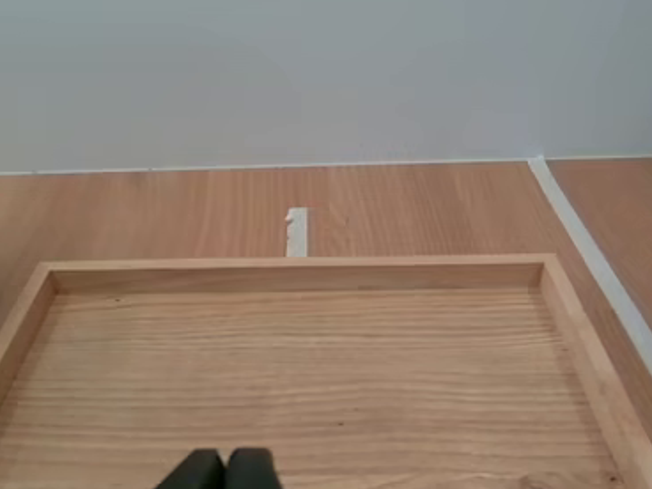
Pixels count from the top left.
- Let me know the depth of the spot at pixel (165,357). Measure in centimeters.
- 30.6 centimeters
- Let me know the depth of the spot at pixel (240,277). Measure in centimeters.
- 34.2 centimeters
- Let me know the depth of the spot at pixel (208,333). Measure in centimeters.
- 31.9 centimeters
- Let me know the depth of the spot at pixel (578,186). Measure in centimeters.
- 45.2 centimeters
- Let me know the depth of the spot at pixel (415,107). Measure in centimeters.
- 46.1 centimeters
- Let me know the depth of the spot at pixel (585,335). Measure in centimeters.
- 29.2 centimeters
